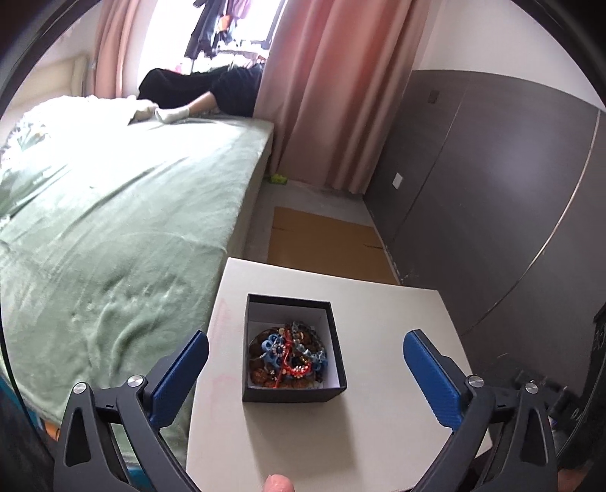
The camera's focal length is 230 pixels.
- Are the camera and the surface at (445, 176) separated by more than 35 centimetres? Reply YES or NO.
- YES.
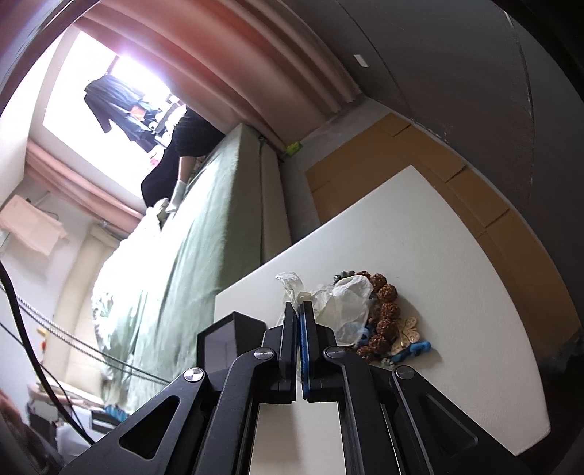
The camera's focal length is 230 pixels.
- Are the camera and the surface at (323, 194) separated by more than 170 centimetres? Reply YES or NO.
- NO.
